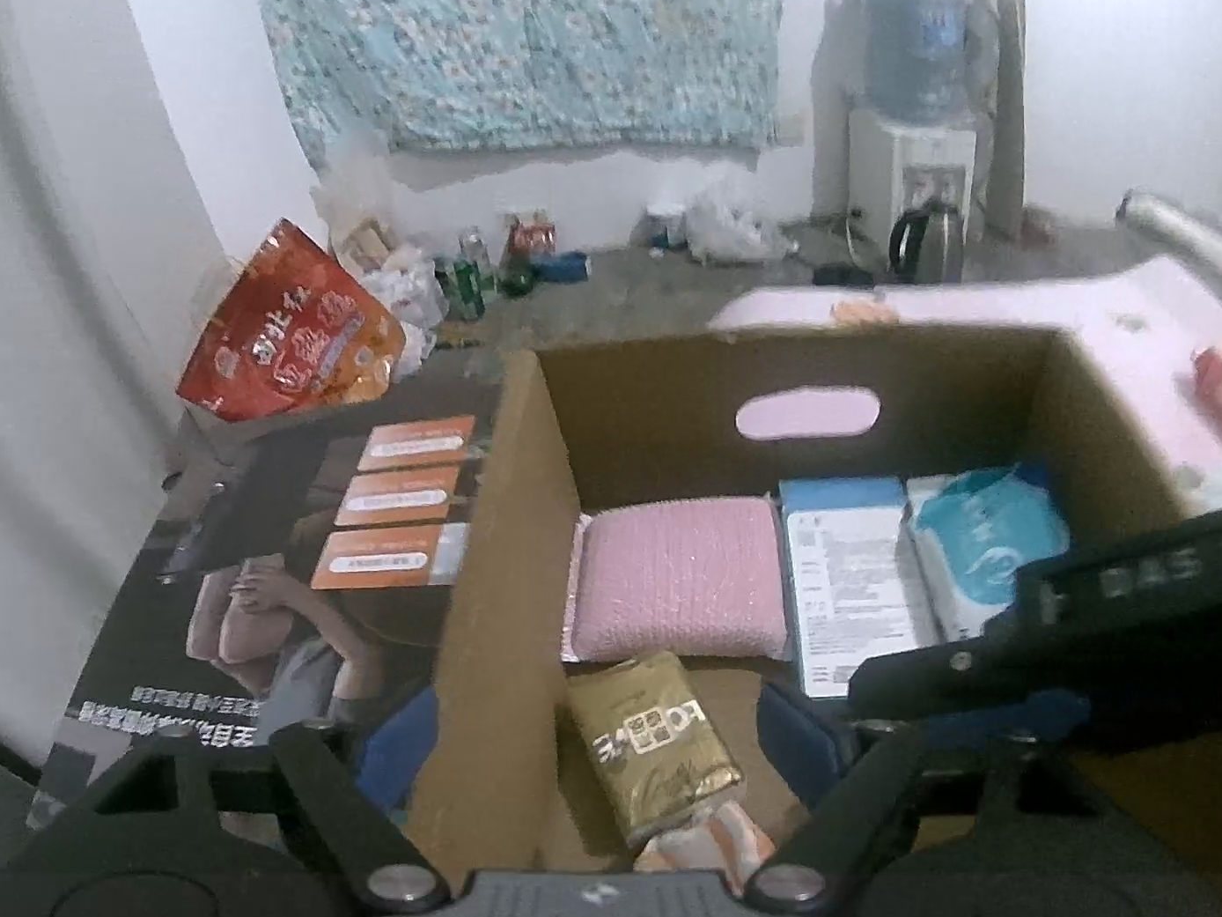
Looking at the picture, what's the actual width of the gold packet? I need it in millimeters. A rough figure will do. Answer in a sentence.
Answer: Measured across, the gold packet comes to 49 mm.
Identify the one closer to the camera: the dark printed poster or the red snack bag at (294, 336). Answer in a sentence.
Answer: Of the two, the dark printed poster and the red snack bag at (294, 336), the one nearest the camera is the dark printed poster.
